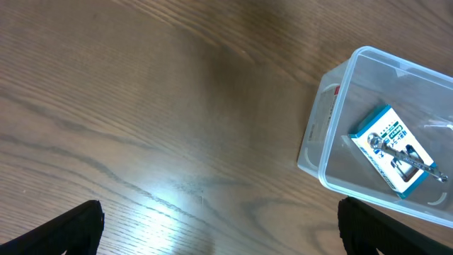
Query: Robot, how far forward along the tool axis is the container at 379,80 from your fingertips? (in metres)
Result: Around 0.306 metres.
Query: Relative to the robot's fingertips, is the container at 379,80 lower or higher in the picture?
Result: Higher.
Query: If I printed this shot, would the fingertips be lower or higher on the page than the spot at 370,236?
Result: Higher.
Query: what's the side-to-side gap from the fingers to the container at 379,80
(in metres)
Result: 0.252 metres to the right.
